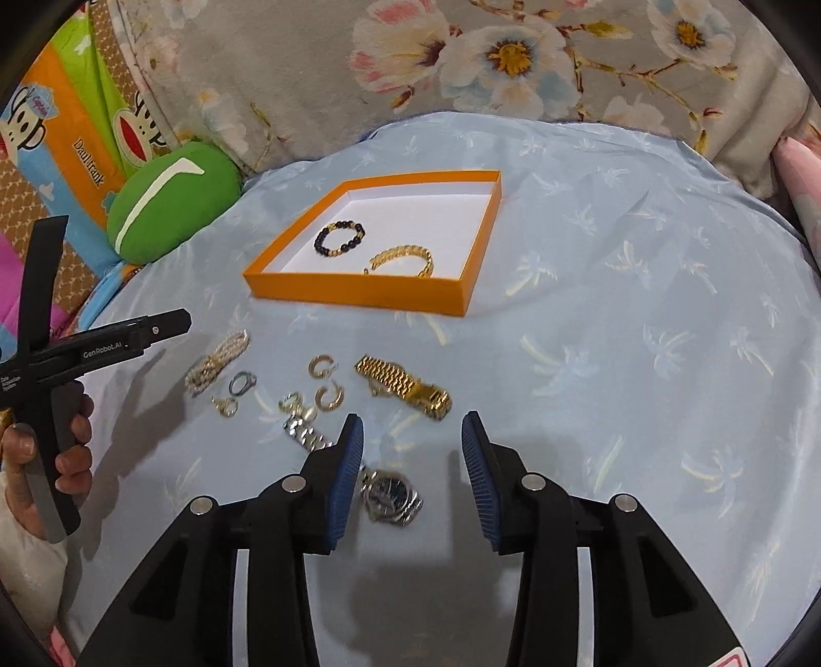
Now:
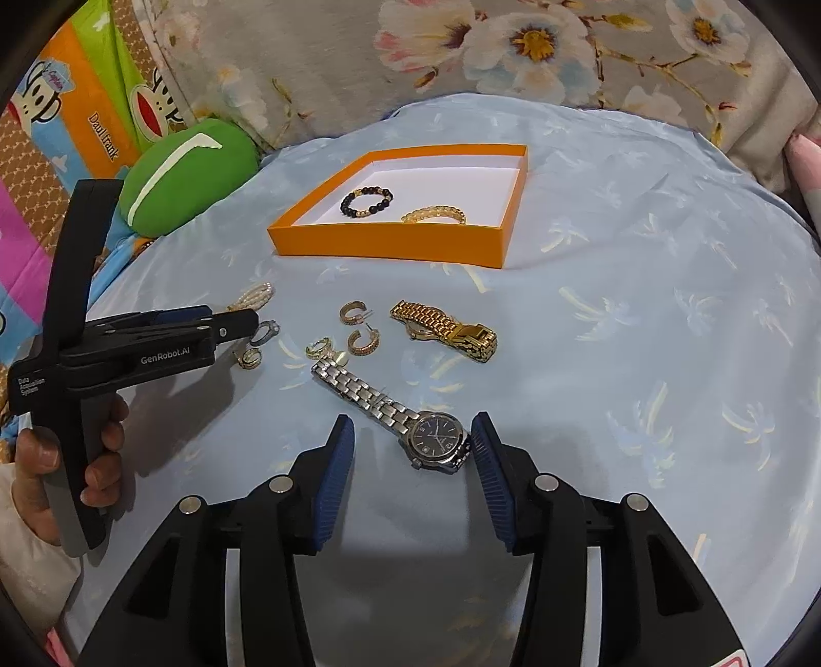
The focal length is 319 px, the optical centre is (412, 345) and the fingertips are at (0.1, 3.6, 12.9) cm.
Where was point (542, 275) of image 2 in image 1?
[504, 322]
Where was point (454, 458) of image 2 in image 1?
[403, 516]
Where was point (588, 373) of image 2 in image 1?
[539, 431]
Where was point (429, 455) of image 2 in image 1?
[382, 512]
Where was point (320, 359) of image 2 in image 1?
[290, 416]
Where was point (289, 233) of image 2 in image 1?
[262, 278]
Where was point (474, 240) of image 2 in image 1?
[436, 289]
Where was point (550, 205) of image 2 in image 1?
[521, 237]
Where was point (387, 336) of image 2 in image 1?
[351, 392]
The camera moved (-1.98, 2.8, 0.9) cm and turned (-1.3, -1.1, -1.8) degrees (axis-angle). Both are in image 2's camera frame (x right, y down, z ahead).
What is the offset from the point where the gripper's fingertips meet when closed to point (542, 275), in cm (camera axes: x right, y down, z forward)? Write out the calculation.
In image 1: (504, 322)
Lens distortion: too large to triangulate
Depth by eye ≈ 19.0 cm
Right of the camera ≈ 8.4 cm
Down from the camera ≈ -4.5 cm
From the fingertips = (right, down, depth) − fingertips = (8.4, -4.5, 19.0) − (0.1, 3.6, 12.9) = (8.3, -8.1, 6.1) cm
Would closing now pinch that exact spot? no
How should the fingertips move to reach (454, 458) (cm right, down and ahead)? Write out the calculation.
In image 1: (403, 516)
Lens distortion: too large to triangulate
Depth by eye ≈ 12.0 cm
Right of the camera ≈ 1.7 cm
Down from the camera ≈ 4.5 cm
From the fingertips = (right, down, depth) − fingertips = (1.7, 4.5, 12.0) − (0.1, 3.6, 12.9) = (1.6, 0.9, -0.9) cm
Would closing now pinch that exact spot? yes
